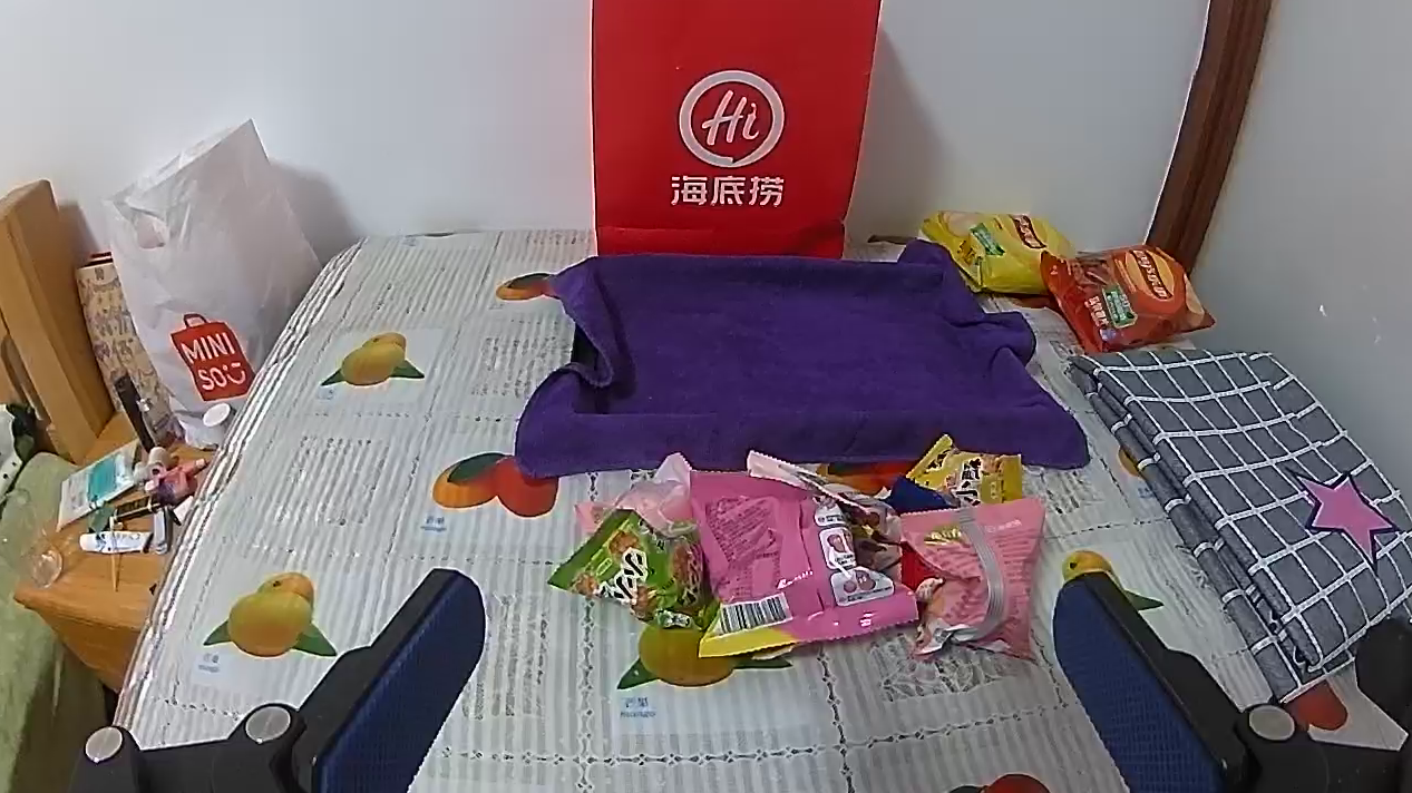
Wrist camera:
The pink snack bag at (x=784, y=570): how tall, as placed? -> ~6.3 cm
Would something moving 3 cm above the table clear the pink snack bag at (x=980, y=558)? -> Nope
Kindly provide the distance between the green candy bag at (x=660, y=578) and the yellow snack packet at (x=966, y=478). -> ~18.6 cm
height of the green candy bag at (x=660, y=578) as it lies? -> ~5.8 cm
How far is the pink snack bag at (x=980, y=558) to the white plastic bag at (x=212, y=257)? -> ~65.7 cm
